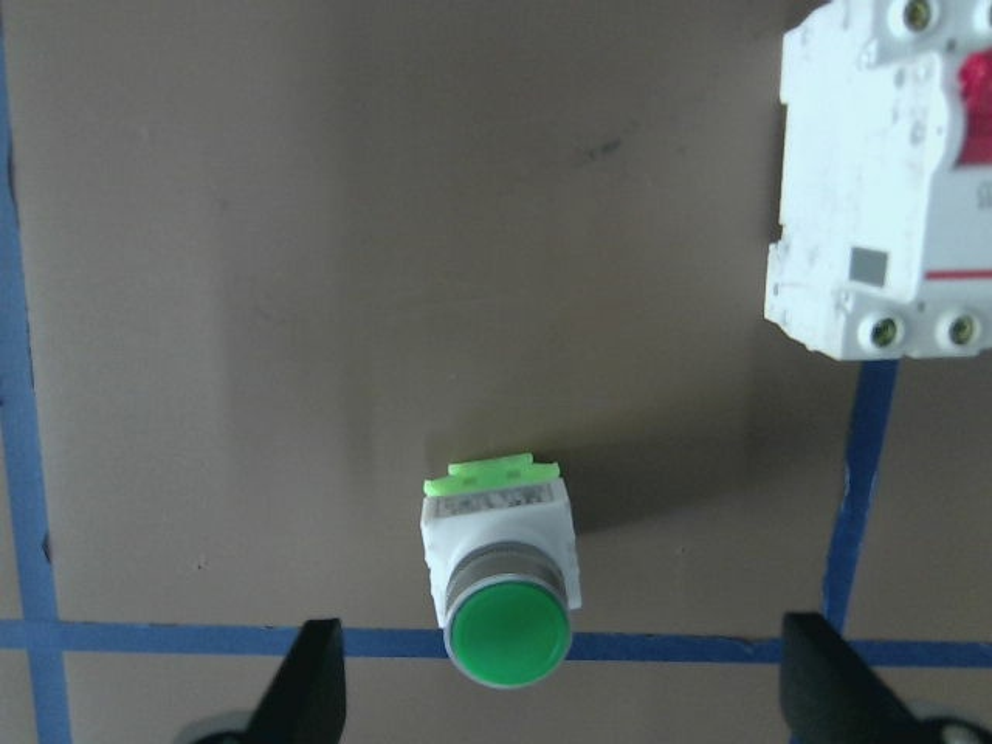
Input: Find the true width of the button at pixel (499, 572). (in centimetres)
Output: Just about 3.7 cm.
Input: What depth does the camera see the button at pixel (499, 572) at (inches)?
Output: Roughly 5.9 in.
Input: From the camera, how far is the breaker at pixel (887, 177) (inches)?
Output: Somewhere near 5.8 in.
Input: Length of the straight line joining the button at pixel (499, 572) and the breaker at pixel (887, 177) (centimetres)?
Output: ~11.4 cm
